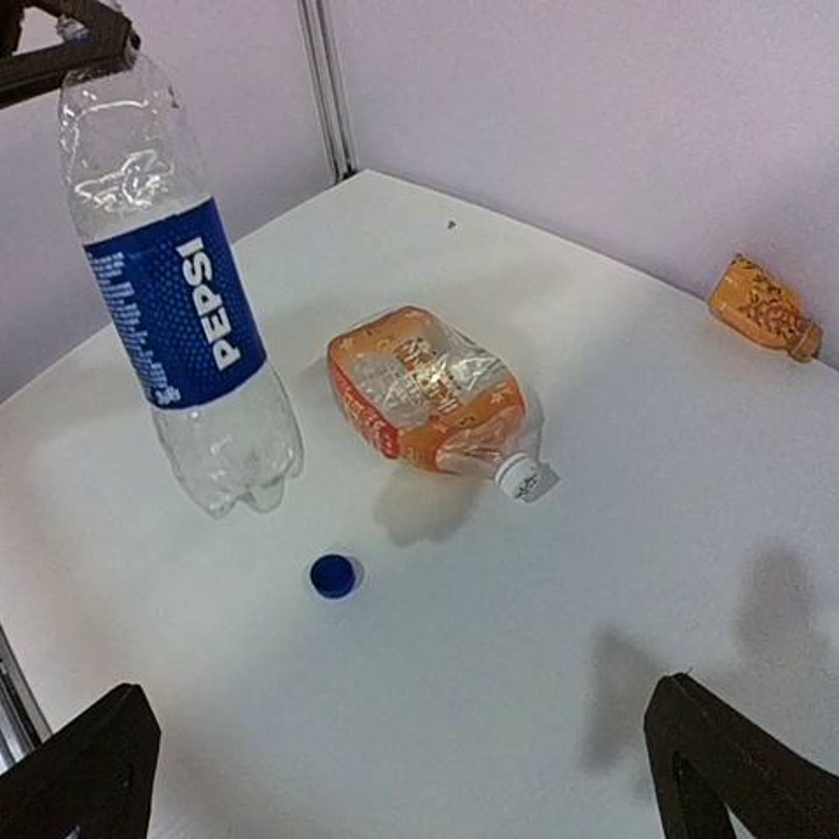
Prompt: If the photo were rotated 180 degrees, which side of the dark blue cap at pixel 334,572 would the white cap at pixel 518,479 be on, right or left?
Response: left

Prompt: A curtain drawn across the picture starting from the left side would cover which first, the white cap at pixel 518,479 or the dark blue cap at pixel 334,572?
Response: the dark blue cap

